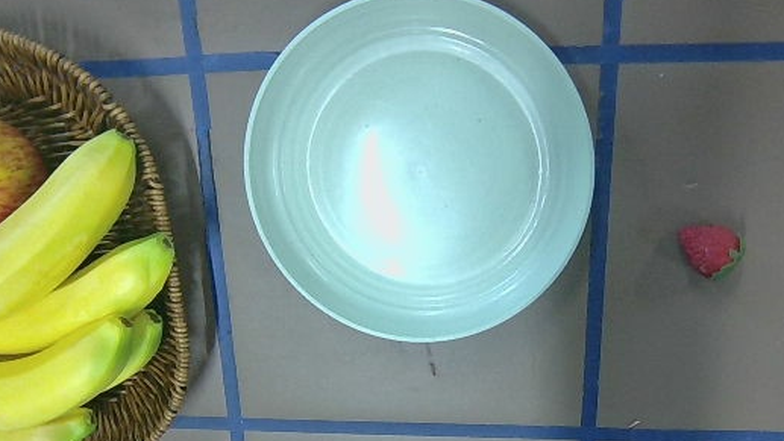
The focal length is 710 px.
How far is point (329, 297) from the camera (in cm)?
42.9
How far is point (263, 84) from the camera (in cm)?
38.9
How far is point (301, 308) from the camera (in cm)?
45.8
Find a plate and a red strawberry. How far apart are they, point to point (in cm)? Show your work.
Plate: pixel (419, 137), depth: about 41.2 cm
Red strawberry: pixel (711, 247), depth: about 39.8 cm
Offset in the image plane: about 17.7 cm
Depth offset = 41.2 - 39.8 = 1.4 cm
Total distance = sqrt(offset in the image plane^2 + depth offset^2) = sqrt(17.7^2 + 1.4^2) = 17.8 cm
